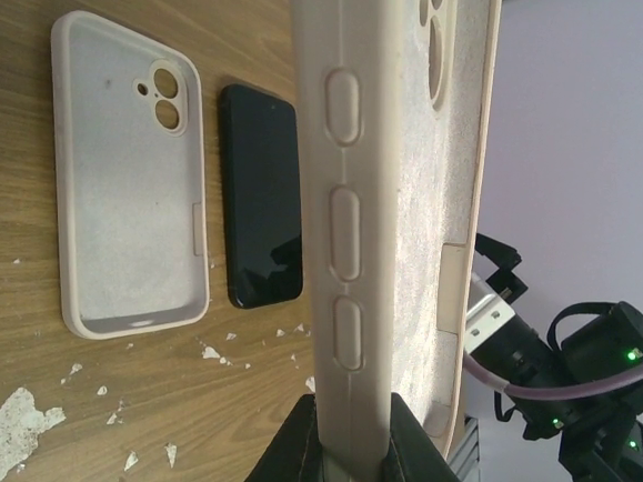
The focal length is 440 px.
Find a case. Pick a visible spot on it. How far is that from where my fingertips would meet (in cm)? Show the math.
Where the fingertips would meet: at (352, 420), depth ≈ 9.5 cm
Case: at (130, 170), depth ≈ 22.0 cm
Forward = object depth - fingertip depth = 22.0 - 9.5 = 12.5 cm
Right of the fingertips ≈ -11.2 cm
Down from the fingertips ≈ -8.2 cm
Total distance = sqrt(forward^2 + right^2 + down^2) = sqrt(12.5^2 + (-11.2)^2 + (-8.2)^2) = 18.7 cm
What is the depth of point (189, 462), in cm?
25.2
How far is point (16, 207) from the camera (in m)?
0.181
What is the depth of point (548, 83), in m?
0.681
